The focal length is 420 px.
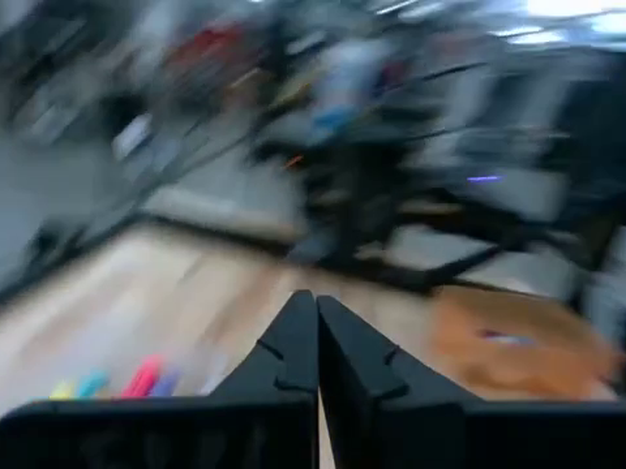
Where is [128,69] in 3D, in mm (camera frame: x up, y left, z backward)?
(1110, 1244, -2748)

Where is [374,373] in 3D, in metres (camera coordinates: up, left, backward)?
(-0.022, -0.009, -0.066)

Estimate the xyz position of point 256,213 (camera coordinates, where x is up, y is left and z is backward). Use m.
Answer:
(0.042, 0.112, -0.820)

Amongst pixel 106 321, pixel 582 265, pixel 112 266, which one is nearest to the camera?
pixel 106 321

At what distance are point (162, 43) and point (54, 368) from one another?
2.803 meters

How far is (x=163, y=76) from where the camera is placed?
2747 millimetres

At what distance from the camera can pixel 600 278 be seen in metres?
0.676

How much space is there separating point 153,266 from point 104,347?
17.8 centimetres

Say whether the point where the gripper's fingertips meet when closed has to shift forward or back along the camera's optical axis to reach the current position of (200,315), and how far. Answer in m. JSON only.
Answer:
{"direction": "forward", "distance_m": 0.388}

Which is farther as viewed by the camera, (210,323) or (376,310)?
(376,310)

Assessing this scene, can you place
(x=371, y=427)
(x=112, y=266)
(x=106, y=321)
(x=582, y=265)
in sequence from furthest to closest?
(x=582, y=265)
(x=112, y=266)
(x=106, y=321)
(x=371, y=427)

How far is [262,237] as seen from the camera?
72.7 centimetres

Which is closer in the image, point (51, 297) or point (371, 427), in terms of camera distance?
point (371, 427)

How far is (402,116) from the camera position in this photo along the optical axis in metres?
0.554

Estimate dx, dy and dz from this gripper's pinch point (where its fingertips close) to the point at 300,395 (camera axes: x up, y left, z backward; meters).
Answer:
(-0.002, 0.003, 0.052)

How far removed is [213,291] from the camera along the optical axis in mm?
556

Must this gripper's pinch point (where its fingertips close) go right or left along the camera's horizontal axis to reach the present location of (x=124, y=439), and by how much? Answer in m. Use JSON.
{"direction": "left", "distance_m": 0.018}

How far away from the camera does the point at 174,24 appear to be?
2.662m

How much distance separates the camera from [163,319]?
47.7 cm

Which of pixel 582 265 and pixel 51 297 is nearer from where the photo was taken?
pixel 51 297

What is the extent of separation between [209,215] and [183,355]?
0.376 m

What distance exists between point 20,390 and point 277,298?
313 millimetres

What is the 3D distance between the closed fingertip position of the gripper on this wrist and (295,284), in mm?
516

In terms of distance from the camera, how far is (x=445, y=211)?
54.8 centimetres

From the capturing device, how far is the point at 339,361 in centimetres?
7.8

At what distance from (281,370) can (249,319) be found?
46.5 centimetres

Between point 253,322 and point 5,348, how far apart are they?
258mm
